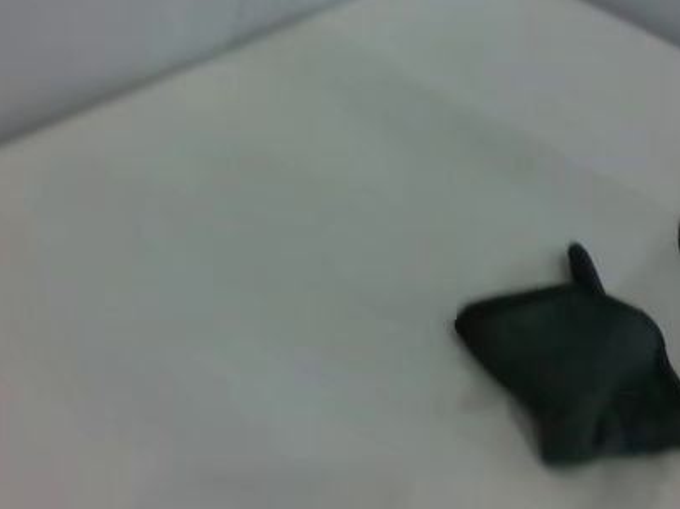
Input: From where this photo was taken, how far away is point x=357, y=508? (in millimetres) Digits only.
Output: 411
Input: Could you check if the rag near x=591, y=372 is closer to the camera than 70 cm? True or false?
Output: True
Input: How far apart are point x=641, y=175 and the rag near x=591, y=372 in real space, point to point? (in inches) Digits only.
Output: 9.5
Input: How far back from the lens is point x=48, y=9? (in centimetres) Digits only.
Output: 50.6
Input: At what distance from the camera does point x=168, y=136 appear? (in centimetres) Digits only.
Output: 57.5
